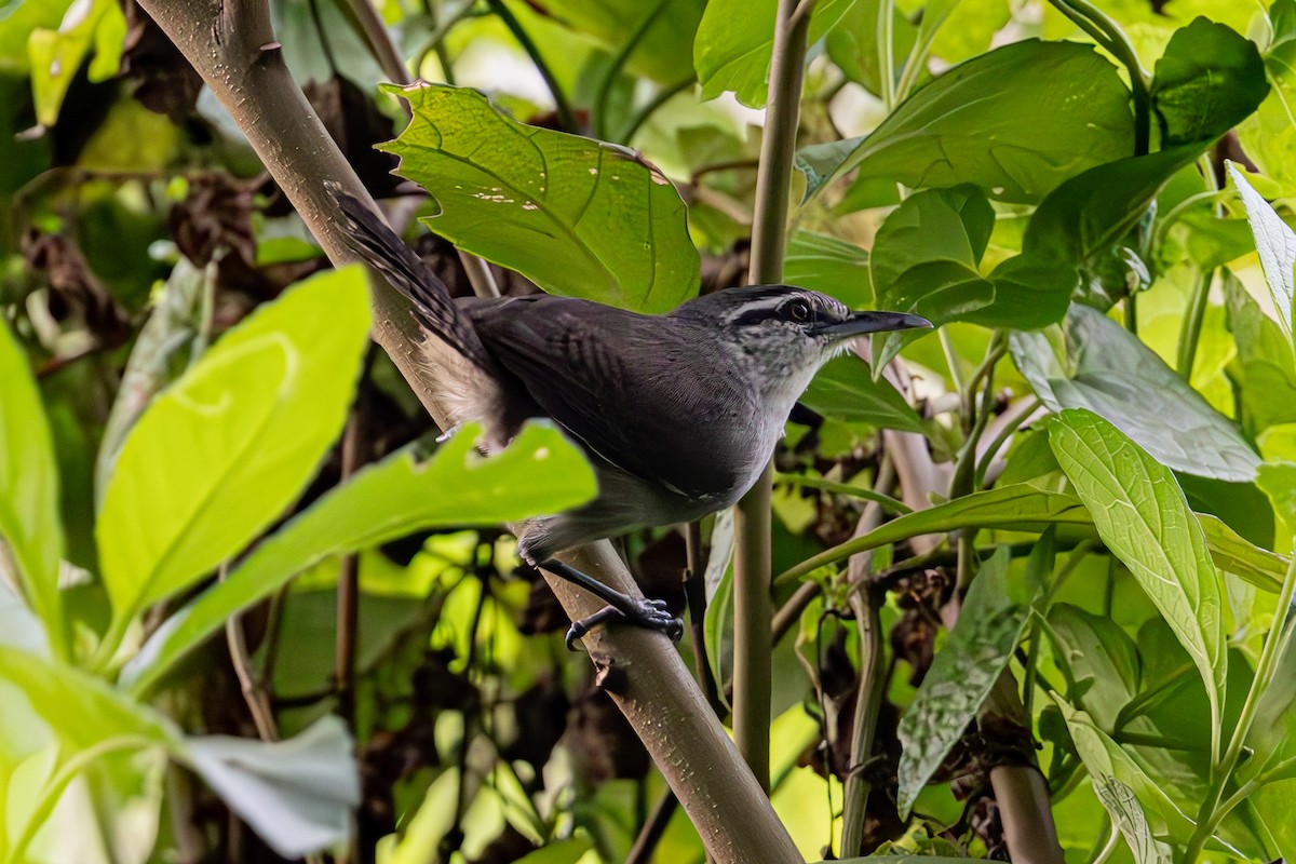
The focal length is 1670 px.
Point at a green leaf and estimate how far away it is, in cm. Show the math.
Pixel: (381, 521)
Endpoints: (124, 669), (568, 443)
Size in pixels = √((568 - 124)² + (669 - 443)²) = 498 px
Real size ≈ 9.5 cm
Distance from the camera = focal length × real size / size in pixels = 1670 × 9.5 / 498 = 31.9 cm
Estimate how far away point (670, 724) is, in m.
0.458
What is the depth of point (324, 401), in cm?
30.7
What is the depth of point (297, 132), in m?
0.479
